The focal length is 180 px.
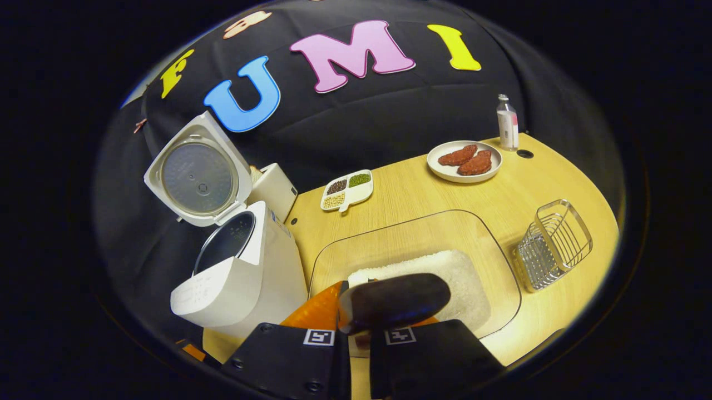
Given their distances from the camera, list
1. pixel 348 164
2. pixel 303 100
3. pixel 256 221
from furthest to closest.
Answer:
pixel 348 164 → pixel 303 100 → pixel 256 221

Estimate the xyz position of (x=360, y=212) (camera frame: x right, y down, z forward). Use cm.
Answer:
(0.7, 2.3, 43.2)

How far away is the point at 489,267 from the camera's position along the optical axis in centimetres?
19.5

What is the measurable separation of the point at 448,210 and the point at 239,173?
420 mm

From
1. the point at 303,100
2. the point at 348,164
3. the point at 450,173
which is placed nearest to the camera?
the point at 450,173

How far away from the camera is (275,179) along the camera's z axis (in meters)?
0.529

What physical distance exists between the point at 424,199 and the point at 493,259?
0.213m

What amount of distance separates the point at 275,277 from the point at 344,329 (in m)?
0.173

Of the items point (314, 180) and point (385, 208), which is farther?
point (314, 180)

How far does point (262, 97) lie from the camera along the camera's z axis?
0.455 meters

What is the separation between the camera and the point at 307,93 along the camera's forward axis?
0.472 meters

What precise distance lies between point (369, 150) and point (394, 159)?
0.102 metres

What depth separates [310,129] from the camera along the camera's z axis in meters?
0.563

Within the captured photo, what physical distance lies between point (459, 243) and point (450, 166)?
0.260 metres

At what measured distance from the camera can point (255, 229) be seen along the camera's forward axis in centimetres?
25.0

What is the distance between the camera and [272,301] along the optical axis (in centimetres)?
16.6

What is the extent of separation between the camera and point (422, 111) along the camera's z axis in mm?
521

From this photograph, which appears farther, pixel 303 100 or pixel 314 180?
pixel 314 180

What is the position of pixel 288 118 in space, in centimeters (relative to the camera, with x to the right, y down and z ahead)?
(-24.1, -34.2, 52.5)

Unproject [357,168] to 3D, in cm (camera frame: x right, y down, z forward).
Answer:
(0.0, -15.6, 66.8)

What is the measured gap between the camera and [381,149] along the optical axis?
61.9cm

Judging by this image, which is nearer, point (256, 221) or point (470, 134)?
point (256, 221)

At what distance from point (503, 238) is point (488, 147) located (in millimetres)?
323
